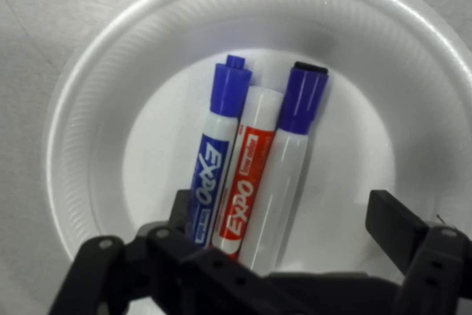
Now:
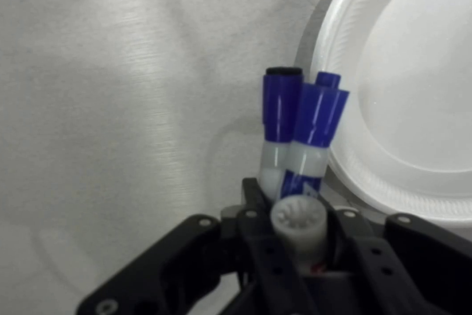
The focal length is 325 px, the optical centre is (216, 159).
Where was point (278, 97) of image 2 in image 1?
moved
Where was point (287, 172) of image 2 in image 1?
moved
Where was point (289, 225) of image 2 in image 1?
moved
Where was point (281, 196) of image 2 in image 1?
moved
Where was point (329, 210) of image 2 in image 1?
on the gripper
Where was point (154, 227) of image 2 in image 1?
out of view
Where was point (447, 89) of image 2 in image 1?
hidden
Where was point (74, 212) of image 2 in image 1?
out of view
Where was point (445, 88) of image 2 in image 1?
hidden
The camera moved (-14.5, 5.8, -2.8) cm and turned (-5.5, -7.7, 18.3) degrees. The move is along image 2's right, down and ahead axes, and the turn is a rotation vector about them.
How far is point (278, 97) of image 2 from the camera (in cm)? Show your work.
Same point in image 1: it moved, so can't triangulate
Depth by eye ≈ 14.1 cm
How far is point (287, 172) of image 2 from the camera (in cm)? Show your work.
Same point in image 1: it moved, so can't triangulate
Depth by eye ≈ 14.0 cm
